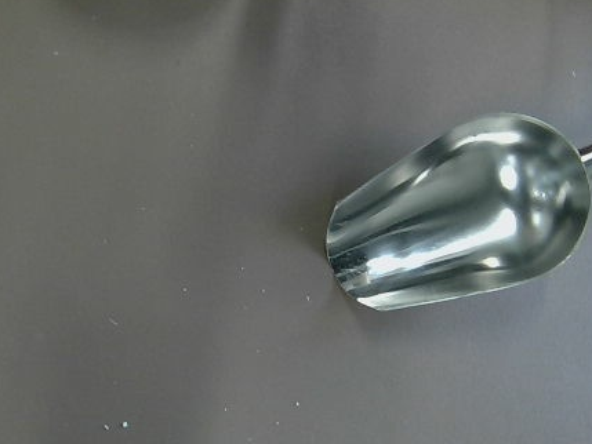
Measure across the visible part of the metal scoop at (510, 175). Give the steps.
True span ≈ 9.4 cm
Edge pixels: (486, 116), (549, 269)
Span in pixels = √((549 − 486)² + (269 − 116)²) = 165 px
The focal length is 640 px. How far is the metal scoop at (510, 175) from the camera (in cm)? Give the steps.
Distance from the camera = focal length × true span ÷ span in pixels = 640 × 9.4 ÷ 165 = 36.5 cm
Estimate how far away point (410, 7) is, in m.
0.418
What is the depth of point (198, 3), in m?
0.415
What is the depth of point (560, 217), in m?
0.363
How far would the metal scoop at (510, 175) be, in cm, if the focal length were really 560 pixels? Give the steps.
Distance from the camera = focal length × true span ÷ span in pixels = 560 × 9.4 ÷ 165 = 31.9 cm
